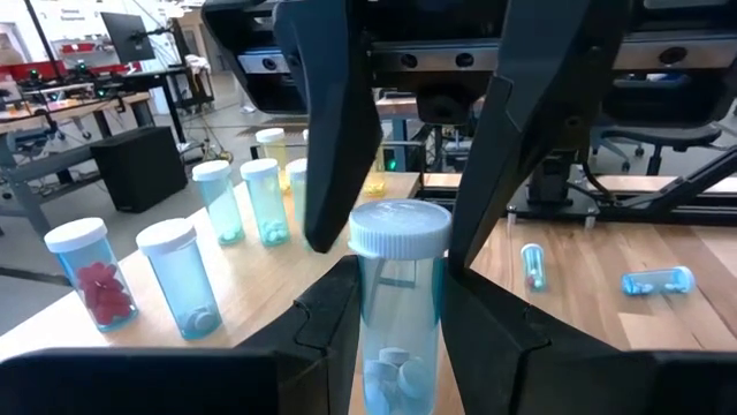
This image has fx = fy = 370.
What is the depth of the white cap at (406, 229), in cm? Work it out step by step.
Real size ≈ 2.6 cm
Edge pixels: (350, 229), (449, 229)
Size in the image = 449 - 350 = 99 px
Depth = focal length × real size / size in the image = 370 × 2.6 / 99 = 9.7 cm
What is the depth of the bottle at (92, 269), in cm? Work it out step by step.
Real size ≈ 6.3 cm
Edge pixels: (69, 222), (120, 325)
Size in the image = √((120 - 69)² + (325 - 222)²) = 115 px
Depth = focal length × real size / size in the image = 370 × 6.3 / 115 = 20.3 cm
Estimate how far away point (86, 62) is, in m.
3.553
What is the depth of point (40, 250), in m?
2.493
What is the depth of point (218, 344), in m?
0.191
